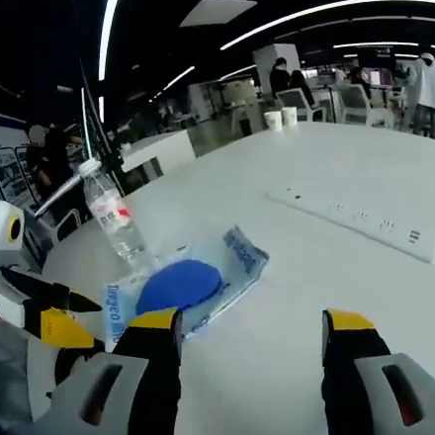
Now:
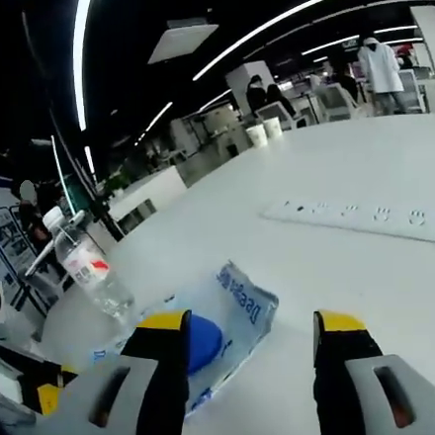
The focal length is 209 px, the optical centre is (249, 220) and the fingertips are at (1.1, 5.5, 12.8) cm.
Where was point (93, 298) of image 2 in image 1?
[112, 240]
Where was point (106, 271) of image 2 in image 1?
[127, 218]
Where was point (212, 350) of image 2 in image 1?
[212, 289]
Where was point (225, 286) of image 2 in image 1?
[229, 244]
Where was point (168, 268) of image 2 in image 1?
[179, 224]
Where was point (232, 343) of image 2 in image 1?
[230, 285]
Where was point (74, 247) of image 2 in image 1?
[102, 194]
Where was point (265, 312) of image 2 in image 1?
[259, 265]
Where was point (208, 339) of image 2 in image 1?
[210, 280]
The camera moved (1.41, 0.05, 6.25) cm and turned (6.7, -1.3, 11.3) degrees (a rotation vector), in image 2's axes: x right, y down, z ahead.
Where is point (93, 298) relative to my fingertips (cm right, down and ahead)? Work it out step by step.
Same point in image 1: (112, 240)
Lens distortion: too large to triangulate
Depth by eye ≈ 21.1 cm
Right of the camera ≈ -21.2 cm
Down from the camera ≈ 10.6 cm
Offset = (right, down, depth) - fingertips = (-21.2, 10.6, 21.1) - (1.1, 5.5, 12.8) = (-22.3, 5.1, 8.3) cm
Would closing now pinch that exact spot? no
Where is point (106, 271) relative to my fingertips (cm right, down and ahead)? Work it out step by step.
Same point in image 1: (127, 218)
Lens distortion: too large to triangulate
Depth by eye ≈ 22.5 cm
Right of the camera ≈ -19.1 cm
Down from the camera ≈ 6.8 cm
Offset = (right, down, depth) - fingertips = (-19.1, 6.8, 22.5) - (1.1, 5.5, 12.8) = (-20.2, 1.3, 9.7) cm
Would closing now pinch that exact spot? no
